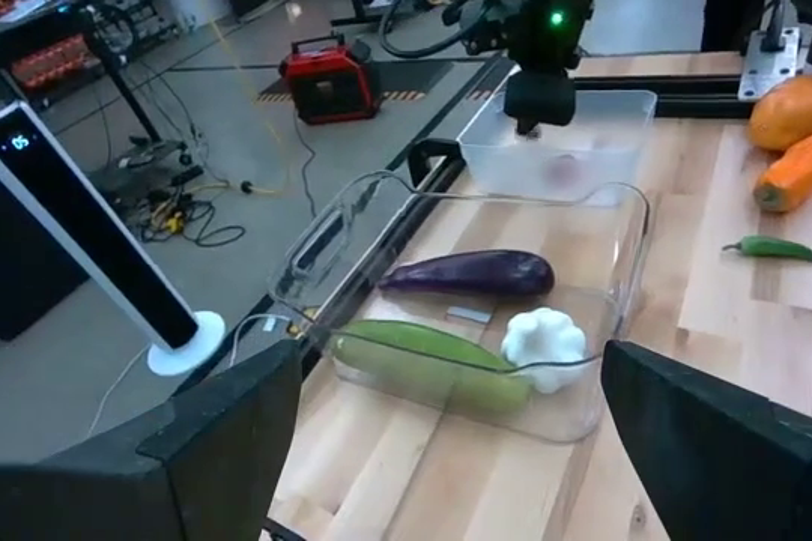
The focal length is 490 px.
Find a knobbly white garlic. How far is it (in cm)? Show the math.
Position in the image: (545, 344)
Edges: (516, 315), (577, 378)
Size in pixels = √((577 - 516)² + (378 - 315)²) = 88 px
Real size ≈ 6.1 cm
Depth = focal length × real size / size in pixels = 490 × 6.1 / 88 = 34.0 cm
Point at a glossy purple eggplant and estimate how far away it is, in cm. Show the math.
Position in the image: (469, 271)
Edges: (385, 274), (554, 274)
Size in pixels = 554 - 385 = 169 px
Real size ≈ 15.6 cm
Depth = focal length × real size / size in pixels = 490 × 15.6 / 169 = 45.2 cm
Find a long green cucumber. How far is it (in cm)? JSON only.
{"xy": [429, 361], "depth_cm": 35.8}
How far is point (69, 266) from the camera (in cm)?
228.5
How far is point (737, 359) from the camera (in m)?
0.343
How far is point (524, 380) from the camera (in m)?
0.344
